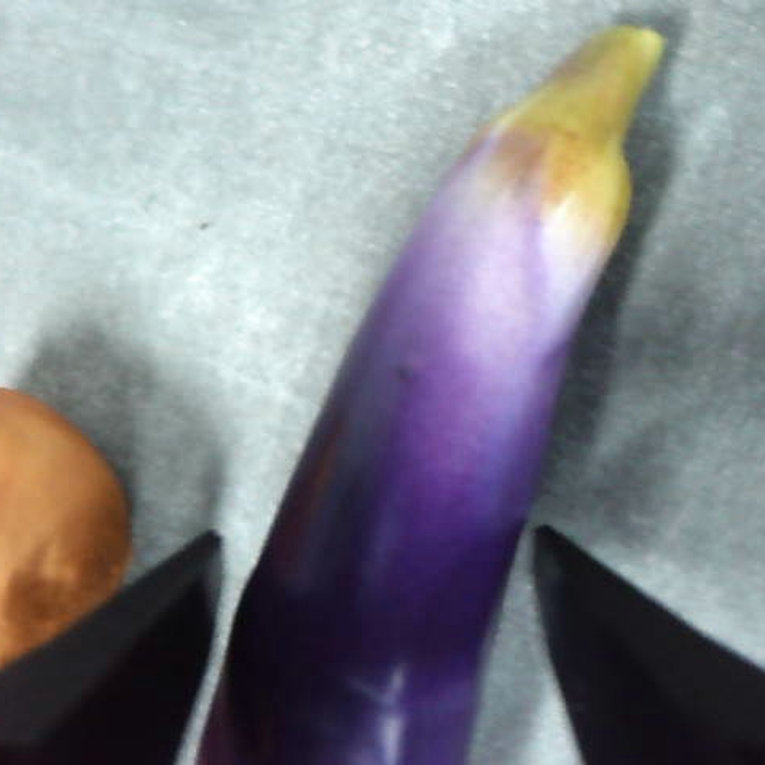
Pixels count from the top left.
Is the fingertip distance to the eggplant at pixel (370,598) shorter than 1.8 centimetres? Nope
